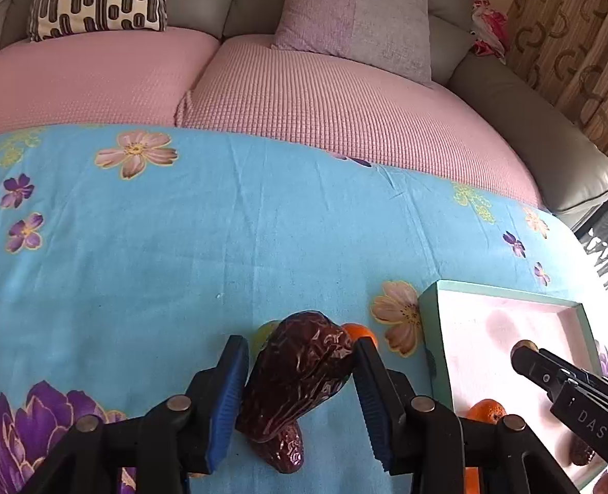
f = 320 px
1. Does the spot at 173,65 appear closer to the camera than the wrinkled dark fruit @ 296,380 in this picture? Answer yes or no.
No
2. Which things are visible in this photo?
Gripper, dark wrinkled date-like items, orange and green items, tray, floral cloth, sofa, cushions, patterned curtain-like fabric.
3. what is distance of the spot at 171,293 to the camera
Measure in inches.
8.5 inches
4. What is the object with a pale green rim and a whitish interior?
It is a shallow open tray or box holding a few small items.
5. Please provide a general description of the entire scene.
A black robotic gripper with blue inner pads is positioned over a surface covered by a blue floral cloth, with a dark, wrinkled, date-like item between its fingers. Other small items are nearby, including a green one and orange ones, and a shallow tray sits to the right. A grey sofa with pink seat covers and cushions is visible in the background.
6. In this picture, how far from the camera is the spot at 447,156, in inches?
19.3 inches
